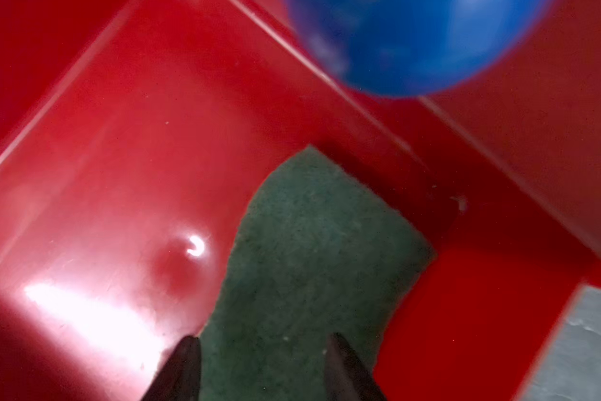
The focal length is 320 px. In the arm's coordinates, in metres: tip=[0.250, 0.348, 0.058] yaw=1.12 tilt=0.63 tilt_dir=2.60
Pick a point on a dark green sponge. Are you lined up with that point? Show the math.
Dark green sponge: at (316, 258)
Spot straight below the gripper: (258, 309)
Gap right in the picture ≈ 0.025 m
Gap up in the picture ≈ 0.020 m
Picture right, in the arm's axes = (cos(yaw), sin(yaw)) = (cos(1.12), sin(1.12)) = (0.436, 0.900)
Picture up, in the arm's axes = (-sin(yaw), cos(yaw)) = (-0.900, 0.436)
Move = gap right × picture right + gap up × picture up = 0.025 × (0.436, 0.900) + 0.020 × (-0.900, 0.436) = (-0.007, 0.031) m
New position = tip + move = (0.250, 0.348) + (-0.007, 0.031) = (0.243, 0.379) m
Distance to move = √((-0.007)² + 0.031²) = 0.032 m
Lined up (within 0.02 m)? 0.032 ≥ 0.02, so no
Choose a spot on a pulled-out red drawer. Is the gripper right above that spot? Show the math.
Pulled-out red drawer: at (91, 158)
Spot straight below the gripper: (258, 309)
Gap right in the picture ≈ -0.076 m
Gap up in the picture ≈ 0.060 m
Picture right, in the arm's axes = (cos(yaw), sin(yaw)) = (cos(1.12), sin(1.12)) = (0.436, 0.900)
Picture up, in the arm's axes = (-sin(yaw), cos(yaw)) = (-0.900, 0.436)
Move = gap right × picture right + gap up × picture up = -0.076 × (0.436, 0.900) + 0.060 × (-0.900, 0.436) = (-0.087, -0.042) m
New position = tip + move = (0.250, 0.348) + (-0.087, -0.042) = (0.163, 0.306) m
Distance to move = √((-0.087)² + (-0.042)²) = 0.097 m
Lined up (within 0.02 m)? 0.097 ≥ 0.02, so no
